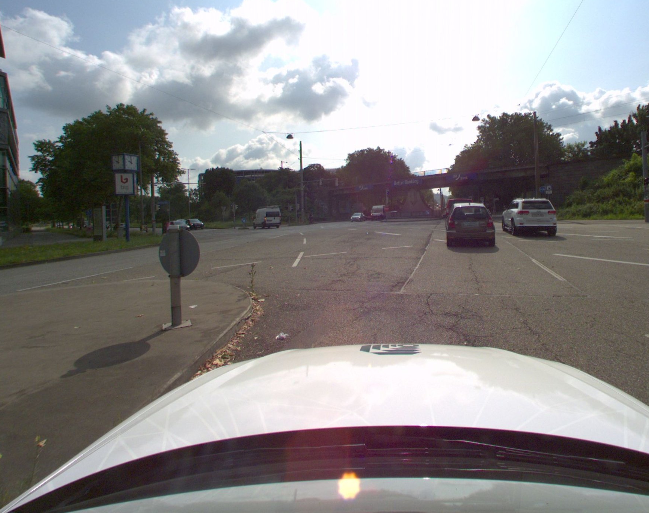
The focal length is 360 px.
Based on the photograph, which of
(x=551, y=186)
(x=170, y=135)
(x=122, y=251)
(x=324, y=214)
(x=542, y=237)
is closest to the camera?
(x=542, y=237)

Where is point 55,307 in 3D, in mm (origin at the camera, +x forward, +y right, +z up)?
(7062, -4378, -768)

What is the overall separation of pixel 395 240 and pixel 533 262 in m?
7.45

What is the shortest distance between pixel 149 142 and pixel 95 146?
19.8 ft

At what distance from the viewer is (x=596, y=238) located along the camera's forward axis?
1418 centimetres

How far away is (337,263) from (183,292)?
179 inches

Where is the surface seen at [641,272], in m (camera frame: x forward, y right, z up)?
(7.27, 7.26, -0.42)

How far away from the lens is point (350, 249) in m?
14.0

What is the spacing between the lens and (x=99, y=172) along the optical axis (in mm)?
43142

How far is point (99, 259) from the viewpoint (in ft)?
57.2

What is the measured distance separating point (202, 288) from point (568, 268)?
8423 millimetres

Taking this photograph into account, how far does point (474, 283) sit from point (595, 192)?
3385 cm

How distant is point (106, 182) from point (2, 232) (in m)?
14.4

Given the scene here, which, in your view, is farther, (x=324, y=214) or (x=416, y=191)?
(x=324, y=214)

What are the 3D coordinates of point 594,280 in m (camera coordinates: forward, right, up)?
(6.82, 5.66, -0.53)

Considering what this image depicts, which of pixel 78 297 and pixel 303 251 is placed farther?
pixel 303 251

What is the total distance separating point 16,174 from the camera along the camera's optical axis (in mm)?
48476

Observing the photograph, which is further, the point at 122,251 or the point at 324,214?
the point at 324,214

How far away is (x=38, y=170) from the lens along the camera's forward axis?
56.4m

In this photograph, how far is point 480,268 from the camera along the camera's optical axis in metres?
8.86

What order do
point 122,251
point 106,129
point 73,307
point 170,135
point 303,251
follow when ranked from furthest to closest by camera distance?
point 170,135
point 106,129
point 122,251
point 303,251
point 73,307

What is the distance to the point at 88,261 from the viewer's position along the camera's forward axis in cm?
1712

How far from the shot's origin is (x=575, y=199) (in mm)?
32962
